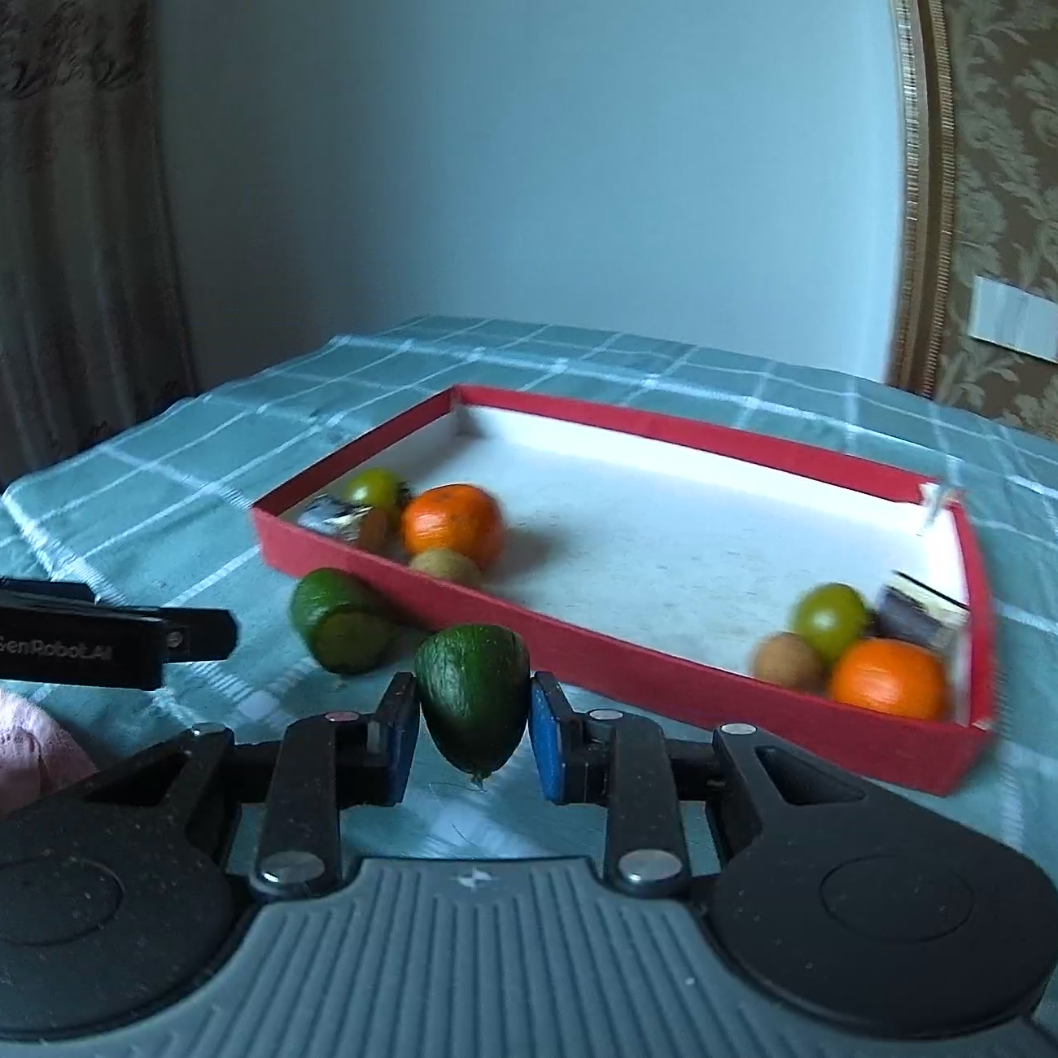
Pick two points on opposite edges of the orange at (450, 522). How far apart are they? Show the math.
Real size ~ 4.5 cm
Opposite edges: (402, 514), (504, 531)
Size in pixels = sqrt((504 - 402)**2 + (531 - 514)**2) = 103 px
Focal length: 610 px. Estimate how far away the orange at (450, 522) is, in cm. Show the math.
Distance from the camera = focal length * real size / size in pixels = 610 * 4.5 / 103 = 26.7 cm
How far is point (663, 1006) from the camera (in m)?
0.04
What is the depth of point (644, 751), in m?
0.08
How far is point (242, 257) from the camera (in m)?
0.96
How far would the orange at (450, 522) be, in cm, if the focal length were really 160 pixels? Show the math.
Distance from the camera = focal length * real size / size in pixels = 160 * 4.5 / 103 = 7.0 cm
